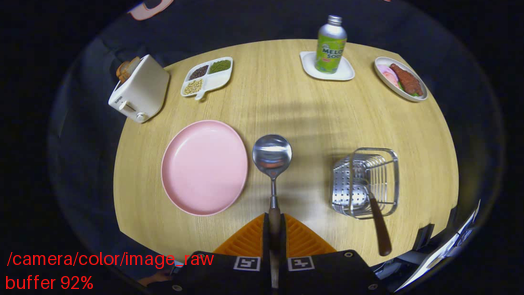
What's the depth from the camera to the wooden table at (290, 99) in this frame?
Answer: It's 34.2 centimetres away.
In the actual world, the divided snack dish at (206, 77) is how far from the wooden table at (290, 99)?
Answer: 27.0 centimetres or so.
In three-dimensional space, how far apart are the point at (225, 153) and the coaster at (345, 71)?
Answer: 40.4 centimetres or so.
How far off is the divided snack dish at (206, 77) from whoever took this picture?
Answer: That's 41.0 centimetres.
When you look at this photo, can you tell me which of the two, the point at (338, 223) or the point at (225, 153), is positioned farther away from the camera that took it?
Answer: That would be the point at (225, 153).
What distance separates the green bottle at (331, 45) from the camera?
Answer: I'd say 25.0 centimetres.
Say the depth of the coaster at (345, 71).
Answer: Roughly 34.8 centimetres.
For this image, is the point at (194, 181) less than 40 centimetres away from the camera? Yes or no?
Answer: yes
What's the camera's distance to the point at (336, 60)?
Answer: Roughly 29.7 centimetres from the viewpoint.
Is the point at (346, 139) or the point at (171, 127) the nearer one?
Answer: The point at (346, 139) is nearer.
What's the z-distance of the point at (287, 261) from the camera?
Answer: The depth is 6.0 centimetres.
